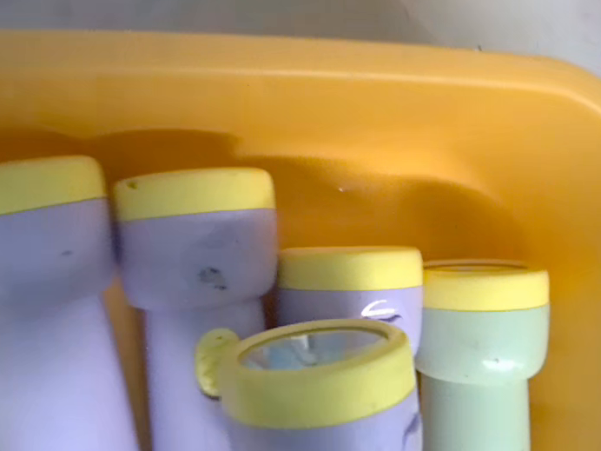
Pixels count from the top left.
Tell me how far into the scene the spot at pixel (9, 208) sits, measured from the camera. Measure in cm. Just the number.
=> 12.9
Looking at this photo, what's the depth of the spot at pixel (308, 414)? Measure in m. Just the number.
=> 0.119
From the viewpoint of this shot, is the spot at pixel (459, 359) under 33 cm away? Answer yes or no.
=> Yes.
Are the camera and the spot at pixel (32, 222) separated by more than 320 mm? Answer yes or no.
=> No.
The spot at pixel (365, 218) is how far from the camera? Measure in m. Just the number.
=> 0.209
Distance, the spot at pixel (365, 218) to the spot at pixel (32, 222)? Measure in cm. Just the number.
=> 11.5
